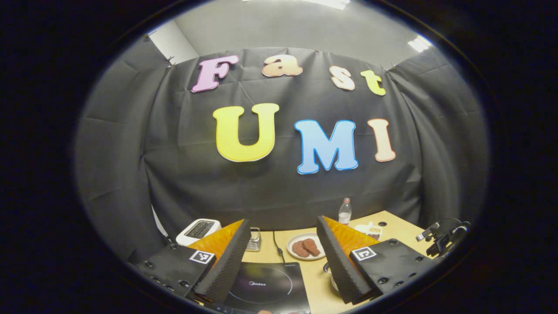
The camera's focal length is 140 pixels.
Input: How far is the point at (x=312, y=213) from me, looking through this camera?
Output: 29.2 inches
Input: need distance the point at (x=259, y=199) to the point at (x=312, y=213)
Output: 12.6 inches
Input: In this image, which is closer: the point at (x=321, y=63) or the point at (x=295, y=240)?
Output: the point at (x=295, y=240)
